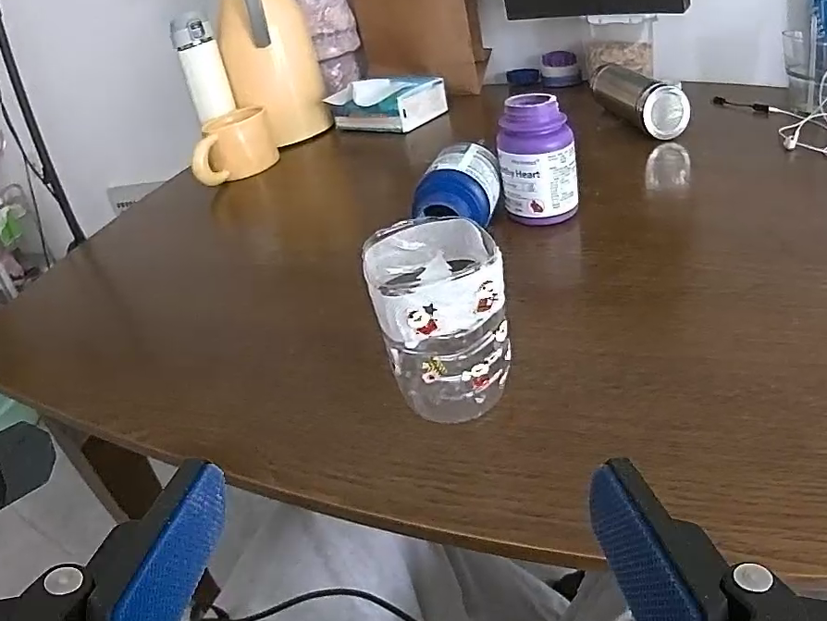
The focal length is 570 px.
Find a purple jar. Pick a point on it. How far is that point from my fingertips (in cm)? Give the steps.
Where the fingertips would meet: pixel (412, 465), depth ≈ 12.9 cm
Purple jar: pixel (536, 142), depth ≈ 42.2 cm
Ahead = object depth − fingertip depth = 42.2 − 12.9 = 29.3 cm
Right of the fingertips ≈ 9.9 cm
Down from the fingertips ≈ -16.6 cm
Total distance = √(ahead² + right² + down²) = √(29.3² + 9.9² + (-16.6)²) = 35.1 cm
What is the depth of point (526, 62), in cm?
87.3
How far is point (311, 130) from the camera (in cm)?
80.4
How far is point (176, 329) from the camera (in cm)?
44.3
